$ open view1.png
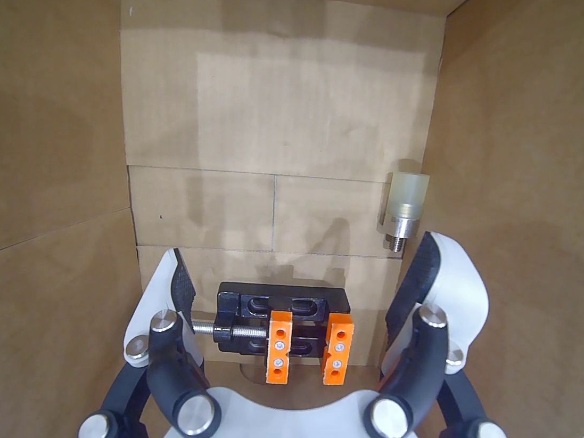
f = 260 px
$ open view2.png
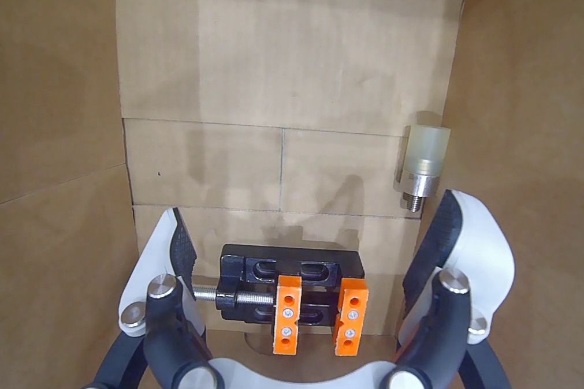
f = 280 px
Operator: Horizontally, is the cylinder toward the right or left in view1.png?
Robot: right
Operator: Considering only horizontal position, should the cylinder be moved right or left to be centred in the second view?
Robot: left
